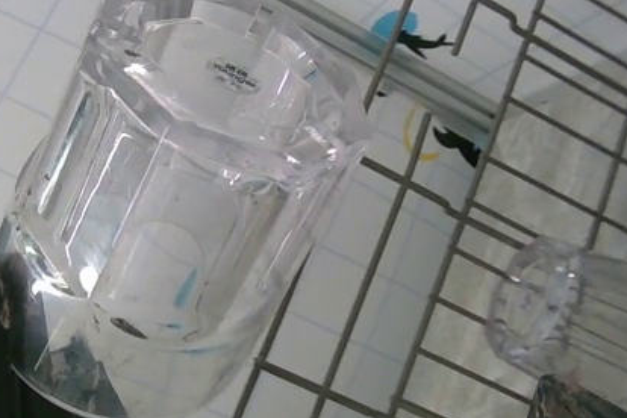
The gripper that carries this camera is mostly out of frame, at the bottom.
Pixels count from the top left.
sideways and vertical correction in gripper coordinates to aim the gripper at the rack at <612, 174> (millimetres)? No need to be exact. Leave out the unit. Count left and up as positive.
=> [-229, -73]
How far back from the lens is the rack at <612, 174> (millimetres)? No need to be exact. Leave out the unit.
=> 357
